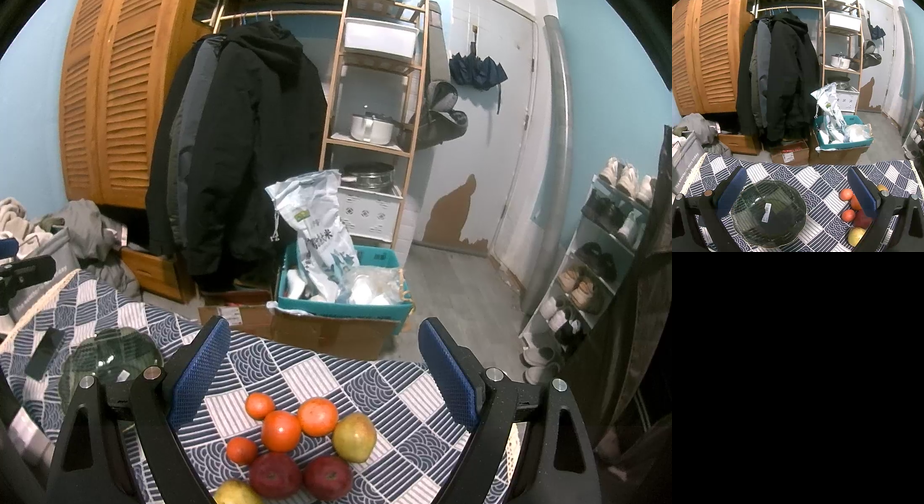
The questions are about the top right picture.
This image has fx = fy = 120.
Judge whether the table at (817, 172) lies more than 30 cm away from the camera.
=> Yes
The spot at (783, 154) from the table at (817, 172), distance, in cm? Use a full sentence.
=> The distance from the spot at (783, 154) to the table at (817, 172) is 41.7 cm.
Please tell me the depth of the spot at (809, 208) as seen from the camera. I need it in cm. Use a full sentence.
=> Along the camera's viewing axis, the spot at (809, 208) is 32.3 cm out.
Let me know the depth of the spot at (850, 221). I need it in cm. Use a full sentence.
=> The spot at (850, 221) has a depth from the camera of 26.6 cm.
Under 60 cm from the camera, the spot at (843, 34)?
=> No
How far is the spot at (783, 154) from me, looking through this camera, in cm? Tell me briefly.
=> The scene depth at the spot at (783, 154) is 81.4 cm.
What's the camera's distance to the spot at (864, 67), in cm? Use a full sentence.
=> The distance from the camera to the spot at (864, 67) is 79.5 cm.
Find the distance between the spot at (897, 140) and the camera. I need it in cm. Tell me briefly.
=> The spot at (897, 140) is at a depth of 118.0 cm.
